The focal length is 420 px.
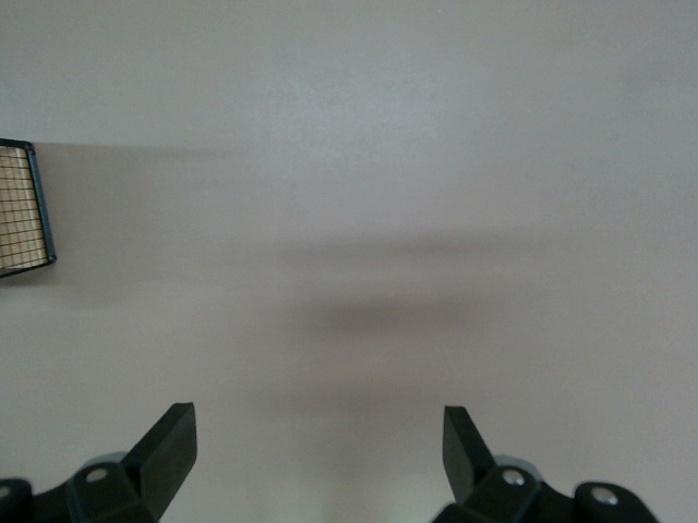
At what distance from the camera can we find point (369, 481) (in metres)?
0.613

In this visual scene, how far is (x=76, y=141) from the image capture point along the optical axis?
1.723 ft

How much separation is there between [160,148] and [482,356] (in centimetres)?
49.5

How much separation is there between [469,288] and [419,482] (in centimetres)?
29.8

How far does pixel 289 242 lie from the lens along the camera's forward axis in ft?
1.779

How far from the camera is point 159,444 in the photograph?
0.122 metres

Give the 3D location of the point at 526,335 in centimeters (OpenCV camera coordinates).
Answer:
(23.1, 9.5, 55.7)

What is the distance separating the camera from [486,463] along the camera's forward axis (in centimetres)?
11.6

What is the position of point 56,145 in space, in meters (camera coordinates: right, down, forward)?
(-0.373, -0.149, 0.527)

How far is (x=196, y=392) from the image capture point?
592 mm

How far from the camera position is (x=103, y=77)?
509mm

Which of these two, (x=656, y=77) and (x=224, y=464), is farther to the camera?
(x=224, y=464)

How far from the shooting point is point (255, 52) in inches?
19.55

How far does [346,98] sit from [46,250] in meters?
0.435

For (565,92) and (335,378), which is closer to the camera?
(565,92)

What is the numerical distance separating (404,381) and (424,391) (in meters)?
0.032

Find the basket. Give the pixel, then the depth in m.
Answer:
(24, 206), 0.528 m
